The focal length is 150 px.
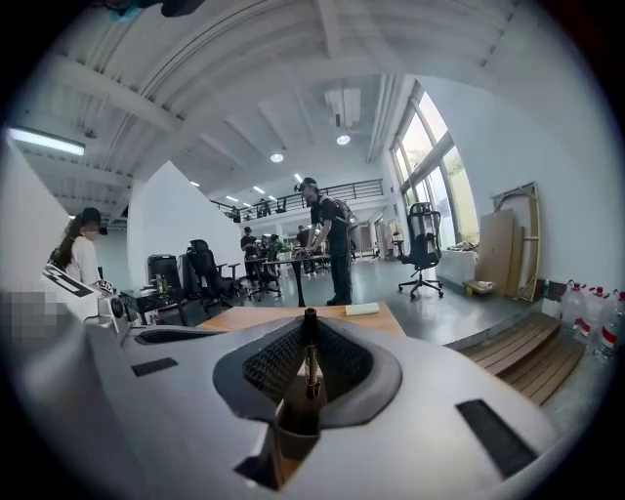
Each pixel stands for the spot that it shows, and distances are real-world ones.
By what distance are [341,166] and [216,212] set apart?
547.3cm

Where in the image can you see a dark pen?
(309, 356)

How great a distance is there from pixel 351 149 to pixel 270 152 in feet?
11.756

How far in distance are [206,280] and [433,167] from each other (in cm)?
513.2

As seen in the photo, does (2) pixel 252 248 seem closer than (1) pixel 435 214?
No

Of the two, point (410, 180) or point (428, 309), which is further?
point (410, 180)

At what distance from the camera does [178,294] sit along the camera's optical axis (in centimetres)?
127.2

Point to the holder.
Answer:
(292, 432)

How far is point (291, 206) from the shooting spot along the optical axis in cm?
677.7

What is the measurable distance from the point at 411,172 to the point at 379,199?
1.827 metres

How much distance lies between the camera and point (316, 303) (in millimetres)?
2206

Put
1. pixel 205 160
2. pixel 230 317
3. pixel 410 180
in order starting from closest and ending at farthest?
1. pixel 230 317
2. pixel 410 180
3. pixel 205 160

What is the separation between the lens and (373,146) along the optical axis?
4880mm

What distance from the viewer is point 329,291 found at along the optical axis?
106.03 inches

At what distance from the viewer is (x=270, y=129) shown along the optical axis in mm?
4526

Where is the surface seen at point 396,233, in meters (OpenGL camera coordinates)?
(2.805, 0.437, -4.509)

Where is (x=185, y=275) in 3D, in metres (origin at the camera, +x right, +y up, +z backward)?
(-2.965, -0.673, -2.756)

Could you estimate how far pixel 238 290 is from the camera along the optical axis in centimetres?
293.7

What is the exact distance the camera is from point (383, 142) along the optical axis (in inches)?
176.38
